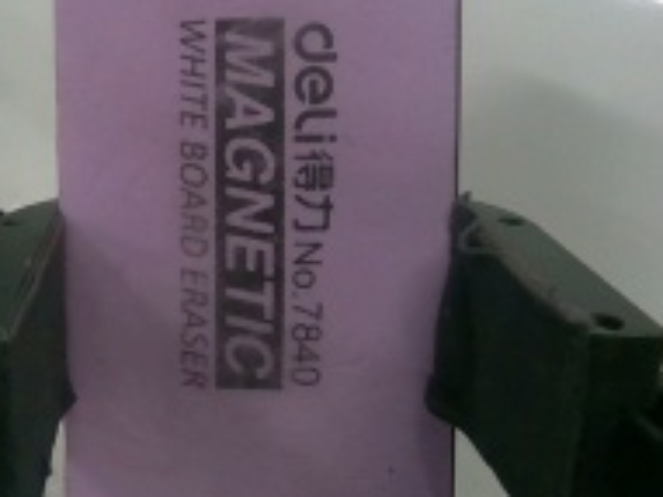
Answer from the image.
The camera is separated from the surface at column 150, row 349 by 3.8 in.
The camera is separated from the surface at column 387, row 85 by 3.7 in.
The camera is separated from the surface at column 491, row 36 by 6.6 in.
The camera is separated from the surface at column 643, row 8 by 6.1 in.
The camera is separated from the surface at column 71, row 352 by 3.7 in.
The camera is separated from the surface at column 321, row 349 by 3.9 in.
